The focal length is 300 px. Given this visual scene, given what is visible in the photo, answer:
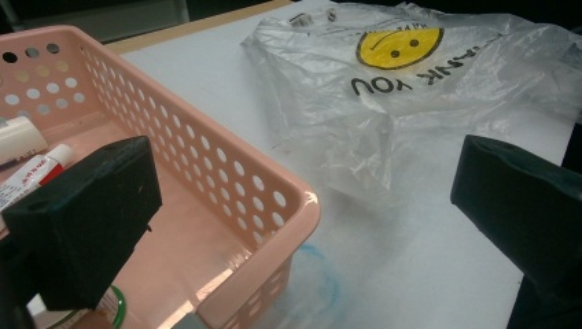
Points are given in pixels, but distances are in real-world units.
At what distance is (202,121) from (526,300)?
0.732 ft

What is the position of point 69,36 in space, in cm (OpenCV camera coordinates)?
(-19.2, -11.1, 25.5)

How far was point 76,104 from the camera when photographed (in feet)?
0.94

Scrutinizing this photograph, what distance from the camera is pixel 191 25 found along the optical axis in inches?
21.18

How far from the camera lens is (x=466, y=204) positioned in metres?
0.07

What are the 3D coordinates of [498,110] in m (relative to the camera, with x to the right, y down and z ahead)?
(0.238, -0.063, 0.339)

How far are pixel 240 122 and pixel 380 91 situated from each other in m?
0.17

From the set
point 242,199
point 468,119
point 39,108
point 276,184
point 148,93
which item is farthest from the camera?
point 468,119

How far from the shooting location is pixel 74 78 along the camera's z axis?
276 millimetres

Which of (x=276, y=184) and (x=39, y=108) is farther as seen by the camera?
(x=39, y=108)

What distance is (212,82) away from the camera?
0.36 m

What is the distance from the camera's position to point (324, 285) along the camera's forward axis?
0.18 metres

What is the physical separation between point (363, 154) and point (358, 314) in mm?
145

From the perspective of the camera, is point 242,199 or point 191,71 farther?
point 191,71

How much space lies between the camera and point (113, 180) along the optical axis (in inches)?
2.55

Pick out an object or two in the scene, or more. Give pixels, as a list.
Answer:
- faint blue ring [323,281]

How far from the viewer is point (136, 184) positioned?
7.3 cm

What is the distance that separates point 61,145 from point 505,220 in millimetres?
293
